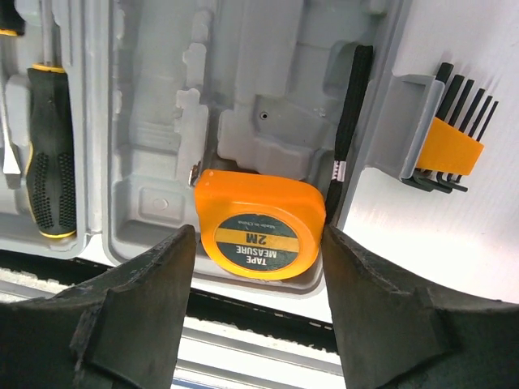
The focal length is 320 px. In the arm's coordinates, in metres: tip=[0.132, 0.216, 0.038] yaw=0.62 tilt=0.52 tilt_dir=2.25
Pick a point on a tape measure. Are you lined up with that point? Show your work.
Tape measure: pixel (262, 222)
Going straight down, the gripper lands at: (258, 229)
Offset right in the picture ≈ 0.002 m
Offset up in the picture ≈ 0.007 m
Picture right, in the arm's axes = (cos(yaw), sin(yaw)) = (cos(0.62), sin(0.62)) = (0.814, 0.581)
Picture up, in the arm's axes = (-sin(yaw), cos(yaw)) = (-0.581, 0.814)
Move = offset right * picture right + offset up * picture up = 0.002 * (0.814, 0.581) + 0.007 * (-0.581, 0.814) = (-0.002, 0.007) m
Goal = tip + move = (0.132, 0.216) + (-0.002, 0.007) = (0.130, 0.223) m
Distance to move = sqrt((-0.002)^2 + 0.007^2) = 0.007 m
Lined up (within 0.02 m)? 0.007 < 0.02, so yes
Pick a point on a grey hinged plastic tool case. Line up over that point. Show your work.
Grey hinged plastic tool case: pixel (233, 83)
Going straight down, the gripper lands at: (258, 229)
Offset right in the picture ≈ -0.013 m
Offset up in the picture ≈ 0.065 m
Picture right, in the arm's axes = (cos(yaw), sin(yaw)) = (cos(0.62), sin(0.62)) = (0.814, 0.581)
Picture up, in the arm's axes = (-sin(yaw), cos(yaw)) = (-0.581, 0.814)
Move = offset right * picture right + offset up * picture up = -0.013 * (0.814, 0.581) + 0.065 * (-0.581, 0.814) = (-0.048, 0.045) m
Goal = tip + move = (0.132, 0.216) + (-0.048, 0.045) = (0.084, 0.261) m
Distance to move = sqrt((-0.048)^2 + 0.045^2) = 0.066 m
Lined up before moving (within 0.02 m)? 0.066 >= 0.02, so no
